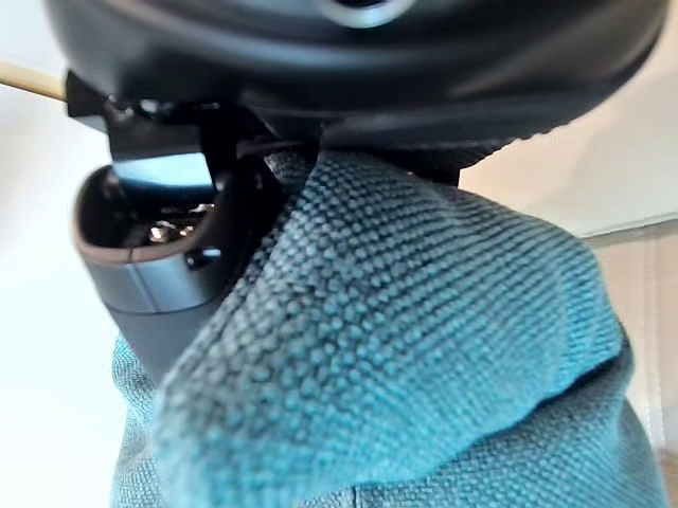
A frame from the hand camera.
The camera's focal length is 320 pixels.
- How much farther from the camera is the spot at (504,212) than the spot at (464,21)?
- 2.8 centimetres
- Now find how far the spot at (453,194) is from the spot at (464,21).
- 3.3 centimetres
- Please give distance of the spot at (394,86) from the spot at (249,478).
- 5.8 centimetres
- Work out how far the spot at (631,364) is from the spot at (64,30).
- 13.0 centimetres
